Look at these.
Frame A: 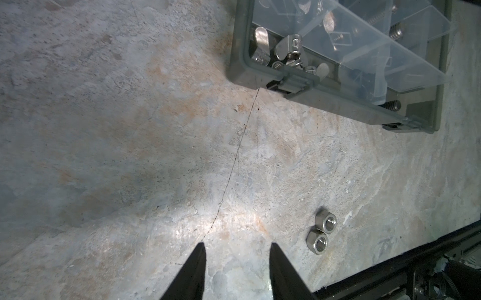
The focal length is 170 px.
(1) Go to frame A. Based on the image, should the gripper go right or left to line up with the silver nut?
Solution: Right
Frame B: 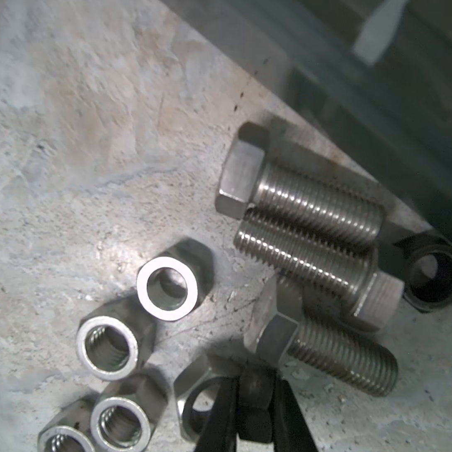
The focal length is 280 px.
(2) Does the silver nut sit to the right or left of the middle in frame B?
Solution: Left
